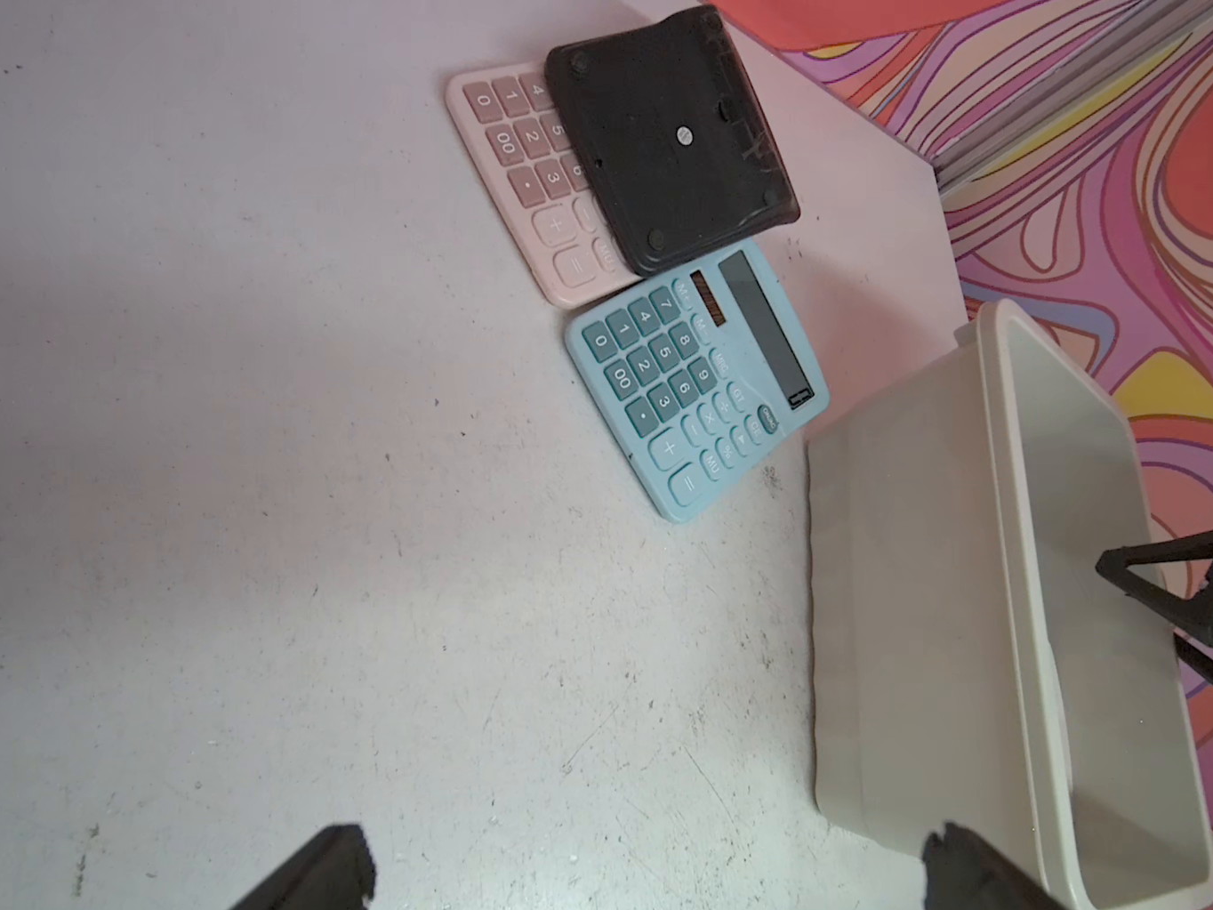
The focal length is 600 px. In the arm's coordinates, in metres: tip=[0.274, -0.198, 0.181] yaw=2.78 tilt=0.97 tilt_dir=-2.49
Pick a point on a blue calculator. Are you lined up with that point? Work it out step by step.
Blue calculator: at (694, 358)
Where the gripper would land if it went straight down: (368, 786)
Gap right in the picture: about 0.145 m
Gap up in the picture: about 0.210 m
Picture right, in the arm's axes = (cos(yaw), sin(yaw)) = (cos(2.78), sin(2.78)) = (-0.935, 0.354)
Picture up, in the arm's axes = (-sin(yaw), cos(yaw)) = (-0.354, -0.935)
Move = gap right * picture right + gap up * picture up = 0.145 * (-0.935, 0.354) + 0.210 * (-0.354, -0.935) = (-0.210, -0.145) m
Target = tip + move = (0.274, -0.198) + (-0.210, -0.145) = (0.064, -0.343) m
Length of the move = sqrt((-0.210)^2 + (-0.145)^2) = 0.255 m
Lined up (within 0.02 m)? 0.255 >= 0.02, so no
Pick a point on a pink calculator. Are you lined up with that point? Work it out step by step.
Pink calculator: at (499, 101)
Where the gripper would land if it went straight down: (368, 786)
Gap right in the picture: about 0.020 m
Gap up in the picture: about 0.310 m
Picture right, in the arm's axes = (cos(yaw), sin(yaw)) = (cos(2.78), sin(2.78)) = (-0.935, 0.354)
Picture up, in the arm's axes = (-sin(yaw), cos(yaw)) = (-0.354, -0.935)
Move = gap right * picture right + gap up * picture up = 0.020 * (-0.935, 0.354) + 0.310 * (-0.354, -0.935) = (-0.128, -0.283) m
Target = tip + move = (0.274, -0.198) + (-0.128, -0.283) = (0.146, -0.481) m
Length of the move = sqrt((-0.128)^2 + (-0.283)^2) = 0.311 m
Lined up (within 0.02 m)? 0.311 >= 0.02, so no
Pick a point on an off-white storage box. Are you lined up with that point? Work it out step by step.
Off-white storage box: at (1003, 717)
Where the gripper would land if it went straight down: (368, 786)
Gap right in the picture: about 0.240 m
Gap up in the picture: about 0.022 m
Picture right, in the arm's axes = (cos(yaw), sin(yaw)) = (cos(2.78), sin(2.78)) = (-0.935, 0.354)
Picture up, in the arm's axes = (-sin(yaw), cos(yaw)) = (-0.354, -0.935)
Move = gap right * picture right + gap up * picture up = 0.240 * (-0.935, 0.354) + 0.022 * (-0.354, -0.935) = (-0.232, 0.064) m
Target = tip + move = (0.274, -0.198) + (-0.232, 0.064) = (0.042, -0.134) m
Length of the move = sqrt((-0.232)^2 + 0.064^2) = 0.241 m
Lined up (within 0.02 m)? 0.241 >= 0.02, so no
